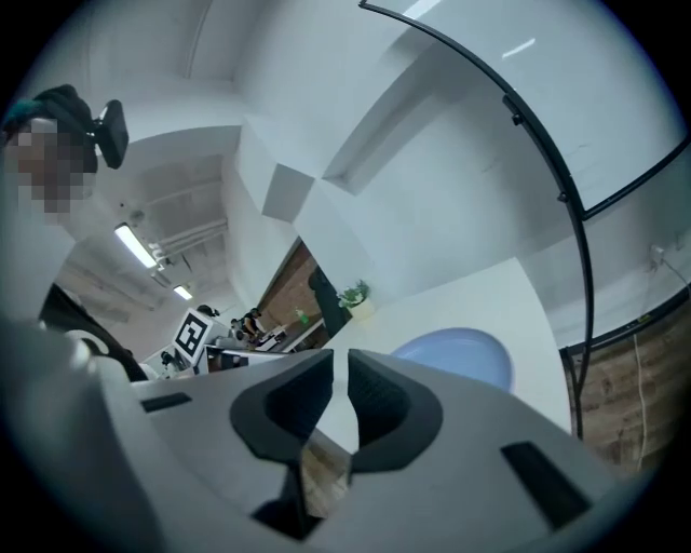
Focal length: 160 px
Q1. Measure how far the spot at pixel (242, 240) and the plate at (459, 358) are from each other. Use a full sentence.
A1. The distance of the spot at pixel (242, 240) from the plate at (459, 358) is about 263.0 cm.

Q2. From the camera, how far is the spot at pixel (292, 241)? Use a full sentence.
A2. The spot at pixel (292, 241) has a depth from the camera of 127.9 cm.

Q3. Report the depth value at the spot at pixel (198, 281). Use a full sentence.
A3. The spot at pixel (198, 281) is at a depth of 368.0 cm.

